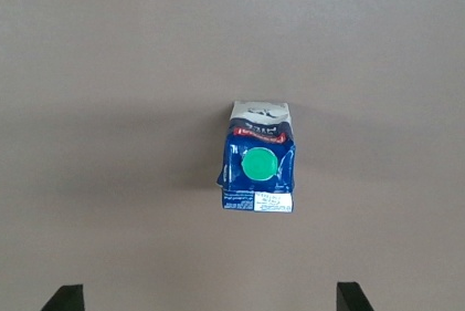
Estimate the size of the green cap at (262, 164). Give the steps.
Actual span ~ 3.4 cm
Edges: (242, 164), (277, 164)
Span in pixels = 277 - 242 = 35 px
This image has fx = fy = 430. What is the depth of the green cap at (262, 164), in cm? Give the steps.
Depth = focal length * actual span / span in pixels = 430 * 3.4 / 35 = 41.8 cm
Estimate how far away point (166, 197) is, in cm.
64.1
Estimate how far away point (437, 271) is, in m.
0.657
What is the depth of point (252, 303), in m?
0.676
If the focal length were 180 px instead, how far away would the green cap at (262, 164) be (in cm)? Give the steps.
Depth = focal length * actual span / span in pixels = 180 * 3.4 / 35 = 17.5 cm
